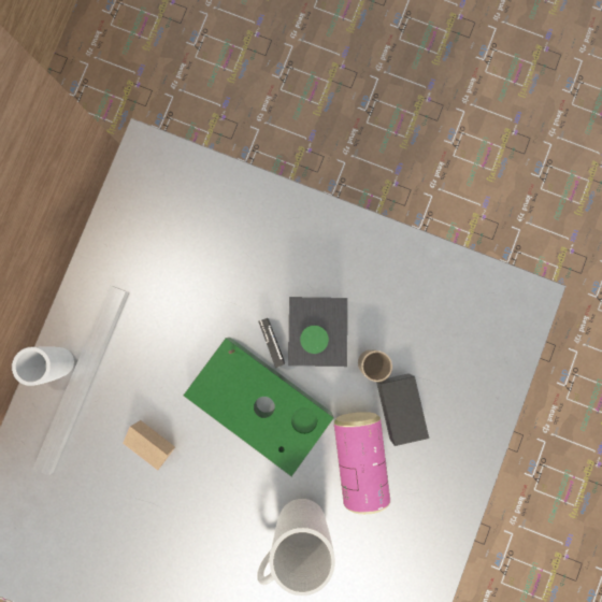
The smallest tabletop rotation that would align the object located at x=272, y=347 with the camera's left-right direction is 69°.
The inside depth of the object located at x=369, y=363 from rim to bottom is 2.0 inches.
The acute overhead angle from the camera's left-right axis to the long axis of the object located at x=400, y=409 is 77°.
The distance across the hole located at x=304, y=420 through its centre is 1.4 inches.
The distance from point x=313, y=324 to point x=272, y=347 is 3.1 inches.
